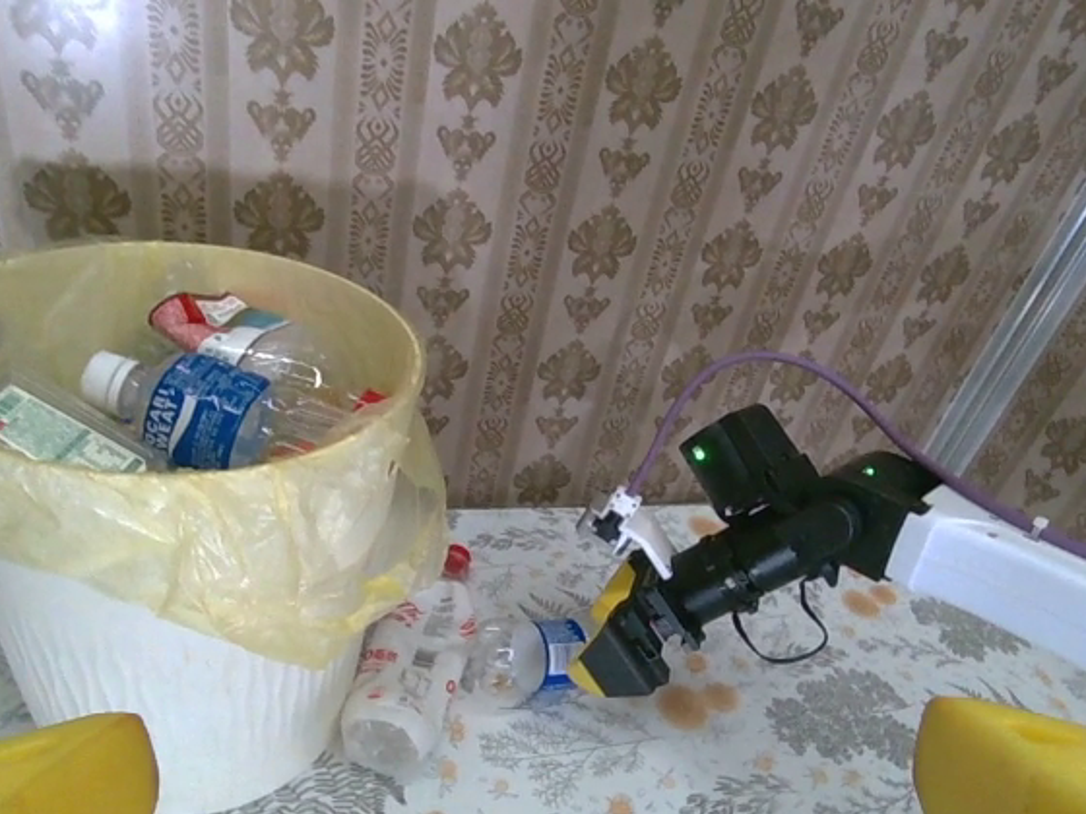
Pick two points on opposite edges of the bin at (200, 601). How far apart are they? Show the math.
True span ≈ 37.5 cm
Edge pixels: (129, 243), (215, 810)
Span in the image = √((215 - 129)² + (810 - 243)²) = 573 px
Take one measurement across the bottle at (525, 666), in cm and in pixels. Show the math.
True span ≈ 7.2 cm
Edge pixels: (525, 619), (525, 704)
Span in the image = 704 - 619 = 85 px
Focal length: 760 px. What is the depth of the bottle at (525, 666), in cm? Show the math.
Depth = focal length × true span / span in the image = 760 × 7.2 / 85 = 64.4 cm
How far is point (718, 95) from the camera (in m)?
0.637
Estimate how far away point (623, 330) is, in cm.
75.6
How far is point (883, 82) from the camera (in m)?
0.672
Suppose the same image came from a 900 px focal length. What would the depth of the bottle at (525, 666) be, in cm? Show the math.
Depth = focal length × true span / span in the image = 900 × 7.2 / 85 = 76.2 cm
